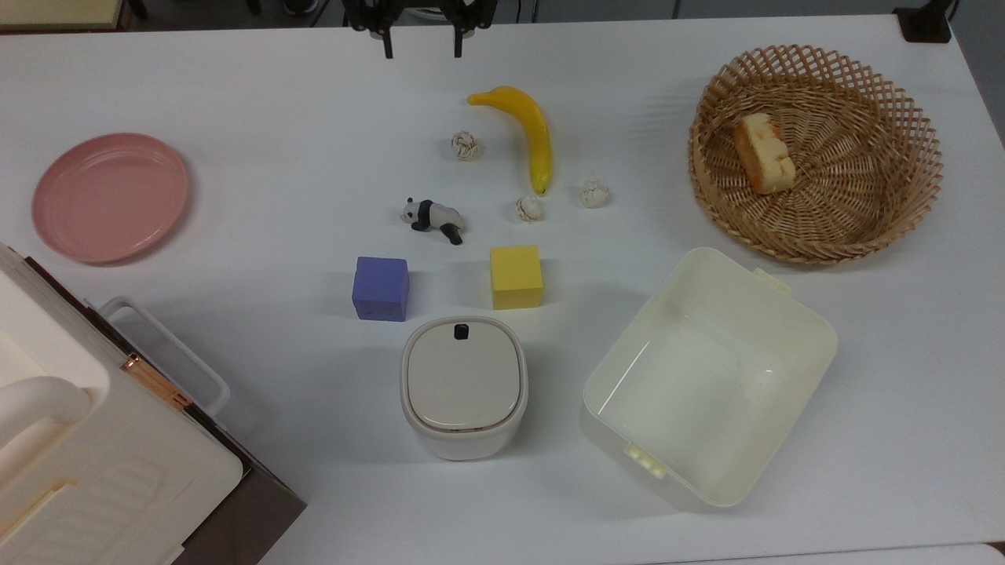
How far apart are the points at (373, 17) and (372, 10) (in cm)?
0.8
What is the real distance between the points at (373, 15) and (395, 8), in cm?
3.6
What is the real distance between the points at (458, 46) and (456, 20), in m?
0.038
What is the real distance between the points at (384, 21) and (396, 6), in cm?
2.8
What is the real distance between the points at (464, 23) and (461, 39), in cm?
2.3
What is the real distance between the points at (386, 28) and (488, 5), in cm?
9.7
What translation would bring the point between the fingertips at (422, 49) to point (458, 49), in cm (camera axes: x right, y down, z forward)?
3.6, 0.4, -1.3
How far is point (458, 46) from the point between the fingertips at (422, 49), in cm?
4.0
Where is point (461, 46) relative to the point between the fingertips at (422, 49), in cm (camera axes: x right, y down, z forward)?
3.9, 0.1, -1.0
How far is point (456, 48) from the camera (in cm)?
68.0
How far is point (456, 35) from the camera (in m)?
0.662
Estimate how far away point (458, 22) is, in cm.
64.3
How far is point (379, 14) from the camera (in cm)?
64.3
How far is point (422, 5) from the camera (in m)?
0.620
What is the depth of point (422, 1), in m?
0.616
